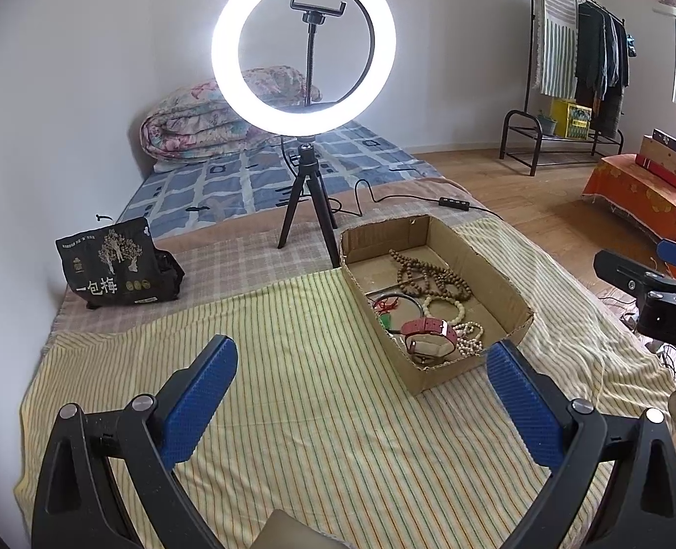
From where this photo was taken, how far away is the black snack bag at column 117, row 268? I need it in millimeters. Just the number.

406

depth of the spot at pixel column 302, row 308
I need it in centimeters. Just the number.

42.8

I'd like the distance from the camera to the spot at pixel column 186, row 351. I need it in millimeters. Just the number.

374

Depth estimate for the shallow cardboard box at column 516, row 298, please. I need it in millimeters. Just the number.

331

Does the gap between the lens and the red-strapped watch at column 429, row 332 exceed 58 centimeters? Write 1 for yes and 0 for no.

0

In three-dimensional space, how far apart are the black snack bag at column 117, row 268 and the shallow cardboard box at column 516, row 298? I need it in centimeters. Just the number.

59.3

